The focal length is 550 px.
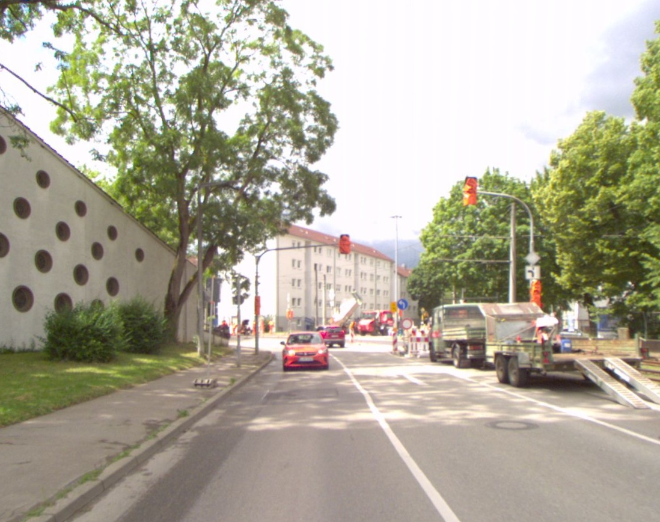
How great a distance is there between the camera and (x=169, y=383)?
48.2ft

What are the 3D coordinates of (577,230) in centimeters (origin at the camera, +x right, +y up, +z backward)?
(1417, 157, -3257)

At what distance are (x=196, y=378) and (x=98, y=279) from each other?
10.1 meters

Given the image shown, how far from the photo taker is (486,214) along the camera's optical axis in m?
45.5

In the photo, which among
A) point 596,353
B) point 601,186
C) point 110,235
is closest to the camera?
point 596,353

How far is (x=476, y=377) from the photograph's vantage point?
16438 millimetres

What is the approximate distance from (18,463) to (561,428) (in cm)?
767

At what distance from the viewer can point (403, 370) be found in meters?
19.4

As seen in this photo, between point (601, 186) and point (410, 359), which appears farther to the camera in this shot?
point (601, 186)

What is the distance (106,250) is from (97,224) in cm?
119

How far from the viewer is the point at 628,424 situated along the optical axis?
8.52 m

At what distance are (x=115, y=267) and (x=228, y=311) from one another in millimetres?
53532

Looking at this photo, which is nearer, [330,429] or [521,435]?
[521,435]

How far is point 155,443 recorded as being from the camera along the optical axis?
7.29 m

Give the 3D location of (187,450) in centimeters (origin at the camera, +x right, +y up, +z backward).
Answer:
(-203, -267, -733)

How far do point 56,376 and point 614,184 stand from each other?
32.7 metres

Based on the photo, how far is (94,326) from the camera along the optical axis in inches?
641

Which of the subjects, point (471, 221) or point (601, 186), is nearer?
point (601, 186)

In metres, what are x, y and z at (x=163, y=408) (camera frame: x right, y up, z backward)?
(-3.37, -2.96, -10.56)

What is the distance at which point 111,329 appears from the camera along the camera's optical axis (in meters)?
16.5

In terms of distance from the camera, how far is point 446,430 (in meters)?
8.38

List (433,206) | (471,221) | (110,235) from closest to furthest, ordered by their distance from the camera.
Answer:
(110,235)
(471,221)
(433,206)

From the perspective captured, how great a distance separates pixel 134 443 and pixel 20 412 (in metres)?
2.85
